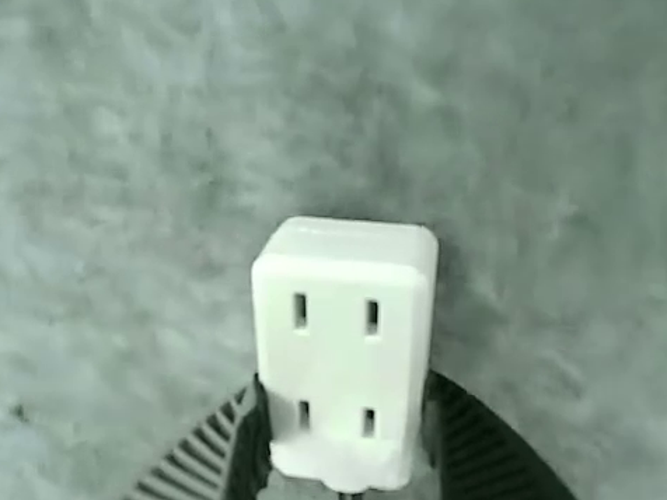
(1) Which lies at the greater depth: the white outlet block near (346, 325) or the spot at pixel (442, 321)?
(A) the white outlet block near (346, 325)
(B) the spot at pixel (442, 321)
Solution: (B) the spot at pixel (442, 321)
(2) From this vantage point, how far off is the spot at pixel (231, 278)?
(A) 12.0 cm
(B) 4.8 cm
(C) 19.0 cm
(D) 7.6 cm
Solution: (A) 12.0 cm
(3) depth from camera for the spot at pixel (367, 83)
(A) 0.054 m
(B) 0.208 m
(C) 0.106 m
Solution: (C) 0.106 m
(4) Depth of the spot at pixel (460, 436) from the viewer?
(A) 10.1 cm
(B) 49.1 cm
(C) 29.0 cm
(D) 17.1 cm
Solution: (A) 10.1 cm
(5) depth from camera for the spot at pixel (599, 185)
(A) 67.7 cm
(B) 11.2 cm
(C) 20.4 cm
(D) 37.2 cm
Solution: (B) 11.2 cm
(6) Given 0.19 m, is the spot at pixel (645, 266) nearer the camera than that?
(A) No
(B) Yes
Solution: (B) Yes
